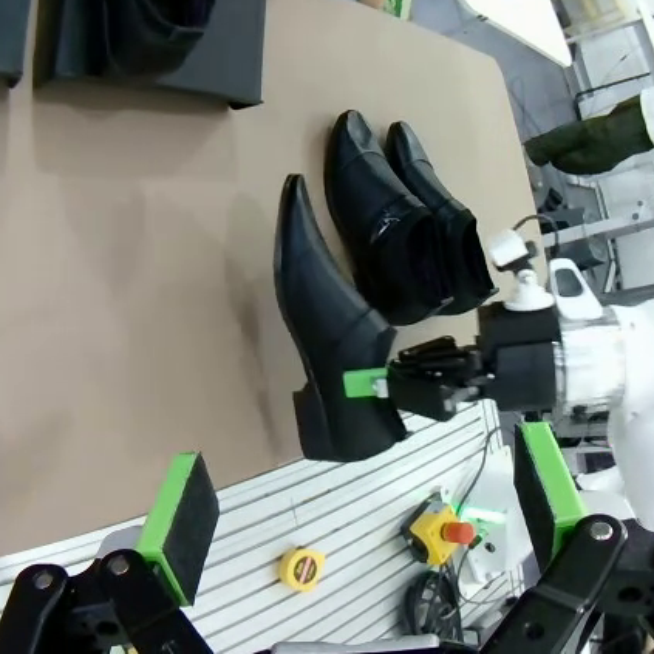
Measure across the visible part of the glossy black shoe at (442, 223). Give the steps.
Real size: about 25.9 cm
Opposite edges: (410, 127), (471, 307)
Size in pixels = sqrt((471 - 410)^2 + (307 - 127)^2) = 190 px
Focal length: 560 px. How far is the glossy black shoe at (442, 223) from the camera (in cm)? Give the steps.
Depth = focal length * real size / size in pixels = 560 * 25.9 / 190 = 76.3 cm
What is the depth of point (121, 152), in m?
0.48
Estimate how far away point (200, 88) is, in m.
0.48
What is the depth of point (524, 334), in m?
0.43
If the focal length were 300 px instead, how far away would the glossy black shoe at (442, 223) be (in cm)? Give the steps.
Depth = focal length * real size / size in pixels = 300 * 25.9 / 190 = 40.9 cm
